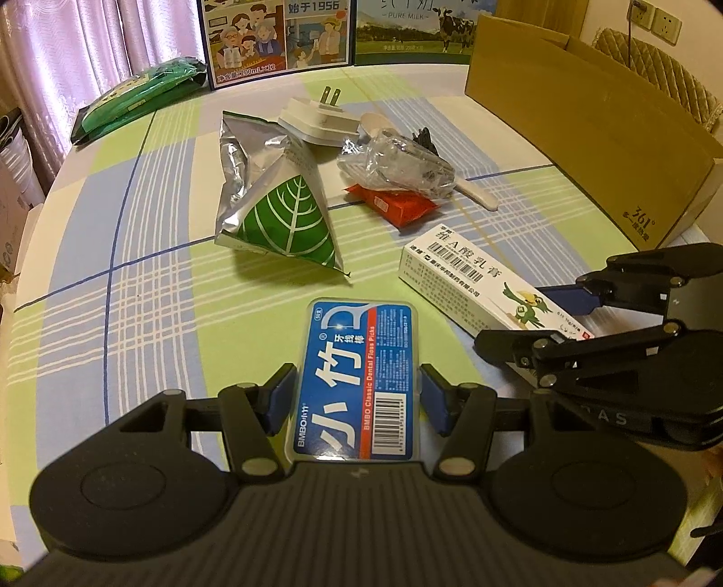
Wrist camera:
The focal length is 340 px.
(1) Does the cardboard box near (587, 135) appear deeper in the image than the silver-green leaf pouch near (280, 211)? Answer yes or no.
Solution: yes
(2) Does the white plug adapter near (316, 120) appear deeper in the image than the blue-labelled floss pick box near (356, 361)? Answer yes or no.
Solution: yes
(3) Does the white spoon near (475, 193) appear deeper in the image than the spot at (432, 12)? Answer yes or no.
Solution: no
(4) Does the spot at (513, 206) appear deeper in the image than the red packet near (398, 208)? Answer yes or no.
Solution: yes
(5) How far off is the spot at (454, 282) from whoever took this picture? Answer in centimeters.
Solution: Its depth is about 18.6cm.
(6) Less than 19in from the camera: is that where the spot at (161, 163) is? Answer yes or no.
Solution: yes
